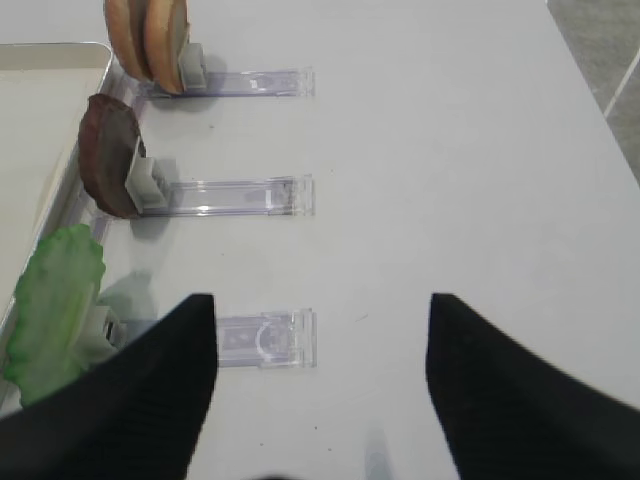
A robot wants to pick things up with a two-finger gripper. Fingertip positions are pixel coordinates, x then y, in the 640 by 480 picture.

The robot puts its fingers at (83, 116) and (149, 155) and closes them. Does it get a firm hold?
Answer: Yes

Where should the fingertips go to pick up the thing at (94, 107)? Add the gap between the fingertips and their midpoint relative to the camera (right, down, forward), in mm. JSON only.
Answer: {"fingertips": [[76, 139], [147, 135]], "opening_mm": 51, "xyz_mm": [-154, -64, 360]}

